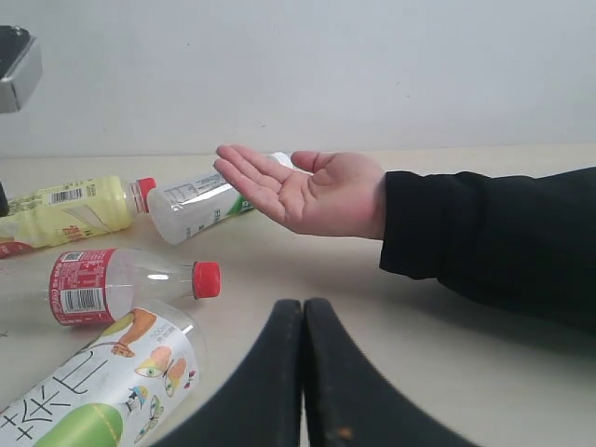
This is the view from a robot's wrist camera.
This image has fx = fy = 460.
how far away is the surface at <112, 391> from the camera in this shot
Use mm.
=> approximately 273 millimetres
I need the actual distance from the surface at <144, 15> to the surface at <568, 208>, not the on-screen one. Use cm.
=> approximately 56.1 centimetres
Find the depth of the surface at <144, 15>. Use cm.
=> approximately 62.0 centimetres
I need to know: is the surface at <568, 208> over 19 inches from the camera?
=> nope
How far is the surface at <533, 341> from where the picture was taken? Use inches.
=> approximately 14.3 inches
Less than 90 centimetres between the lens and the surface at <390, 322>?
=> yep
